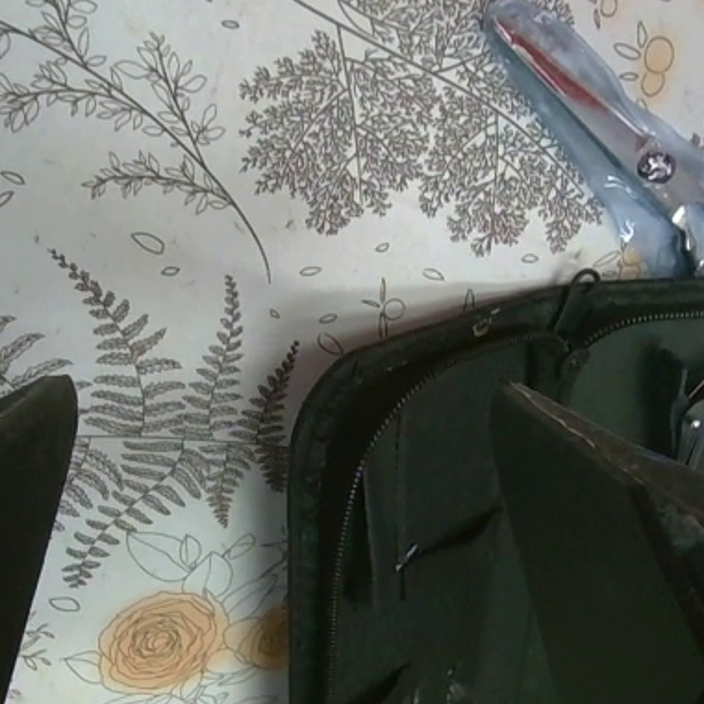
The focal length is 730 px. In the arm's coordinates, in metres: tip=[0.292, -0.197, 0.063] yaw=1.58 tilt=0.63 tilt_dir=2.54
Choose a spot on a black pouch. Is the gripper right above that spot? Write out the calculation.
Black pouch: pixel (417, 645)
Spot straight below the gripper: (217, 319)
Error right in the picture ~ 0.062 m
Error up in the picture ~ -0.125 m
Picture right, in the arm's axes = (cos(yaw), sin(yaw)) = (cos(1.58), sin(1.58)) = (-0.009, 1.000)
Picture up, in the arm's axes = (-sin(yaw), cos(yaw)) = (-1.000, -0.009)
Move = error right * picture right + error up * picture up = 0.062 * (-0.009, 1.000) + (-0.125) * (-1.000, -0.009) = (0.124, 0.063) m
New position = tip + move = (0.292, -0.197) + (0.124, 0.063) = (0.416, -0.134) m
Distance to move = sqrt(0.124**2 + 0.063**2) = 0.139 m
Lined up (within 0.02 m)? 0.139 >= 0.02, so no
